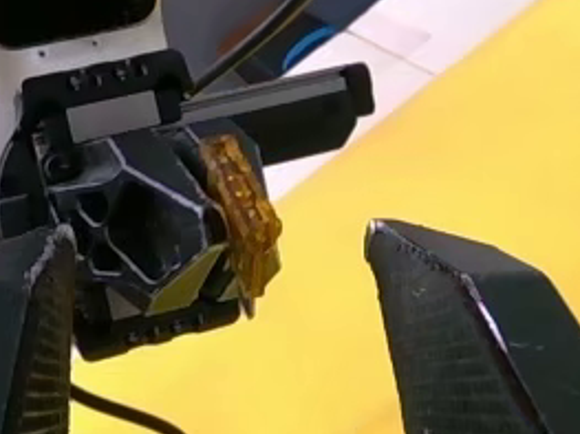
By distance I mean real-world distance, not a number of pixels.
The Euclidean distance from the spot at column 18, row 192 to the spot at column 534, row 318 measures 0.141 m.
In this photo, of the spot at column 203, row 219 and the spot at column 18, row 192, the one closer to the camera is the spot at column 203, row 219.
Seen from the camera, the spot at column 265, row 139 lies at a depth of 0.203 m.
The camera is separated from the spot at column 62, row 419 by 0.082 m.
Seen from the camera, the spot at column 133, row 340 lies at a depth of 0.188 m.
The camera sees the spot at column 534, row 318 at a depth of 0.075 m.
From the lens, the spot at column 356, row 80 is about 0.206 m away.
